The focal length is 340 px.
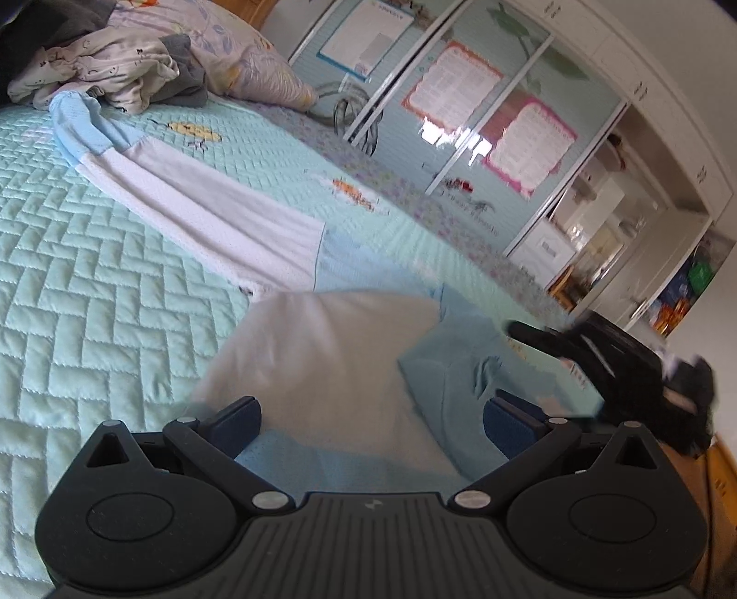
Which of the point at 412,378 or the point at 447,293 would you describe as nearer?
the point at 412,378

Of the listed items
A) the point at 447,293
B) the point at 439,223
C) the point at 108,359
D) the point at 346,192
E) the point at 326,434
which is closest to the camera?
the point at 108,359

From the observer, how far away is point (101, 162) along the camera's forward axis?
0.209 meters

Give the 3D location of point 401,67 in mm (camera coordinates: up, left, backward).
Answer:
(1645, -192, -1813)

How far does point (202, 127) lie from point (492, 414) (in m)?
0.553

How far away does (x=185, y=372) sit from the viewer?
148 mm

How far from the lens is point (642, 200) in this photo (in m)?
2.430

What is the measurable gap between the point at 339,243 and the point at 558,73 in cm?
237.9

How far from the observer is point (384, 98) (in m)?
1.941

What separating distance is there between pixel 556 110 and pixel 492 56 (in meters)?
0.553

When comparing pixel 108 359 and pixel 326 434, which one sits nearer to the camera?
pixel 108 359

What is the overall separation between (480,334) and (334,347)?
0.209m

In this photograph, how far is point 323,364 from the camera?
0.678 feet

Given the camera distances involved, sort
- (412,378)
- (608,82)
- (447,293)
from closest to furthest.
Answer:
(412,378) → (447,293) → (608,82)

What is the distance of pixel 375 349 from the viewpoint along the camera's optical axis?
253mm

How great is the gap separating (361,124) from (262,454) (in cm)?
233.1

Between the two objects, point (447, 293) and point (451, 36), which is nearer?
point (447, 293)

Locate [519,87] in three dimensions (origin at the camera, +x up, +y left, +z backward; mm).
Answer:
(1525, -966, -1734)

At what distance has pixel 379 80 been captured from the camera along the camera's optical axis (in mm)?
1877

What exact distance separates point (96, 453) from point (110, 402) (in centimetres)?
5.8

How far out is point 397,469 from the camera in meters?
0.176

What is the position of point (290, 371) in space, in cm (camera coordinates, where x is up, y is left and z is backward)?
(-2.8, 4.5, -18.7)

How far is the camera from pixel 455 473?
0.199m
